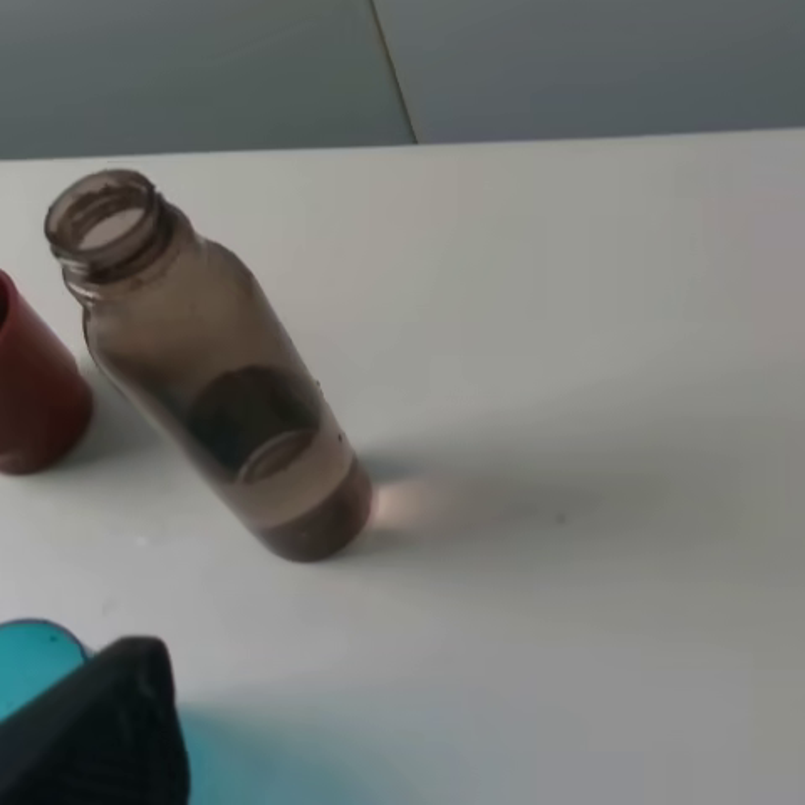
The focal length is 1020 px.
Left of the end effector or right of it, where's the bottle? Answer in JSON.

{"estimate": "left"}

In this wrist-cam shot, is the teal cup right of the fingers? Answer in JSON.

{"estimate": false}

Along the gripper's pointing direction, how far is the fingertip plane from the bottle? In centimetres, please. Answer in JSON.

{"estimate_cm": 26.2}

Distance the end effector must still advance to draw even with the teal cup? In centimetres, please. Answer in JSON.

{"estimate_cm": 24.8}

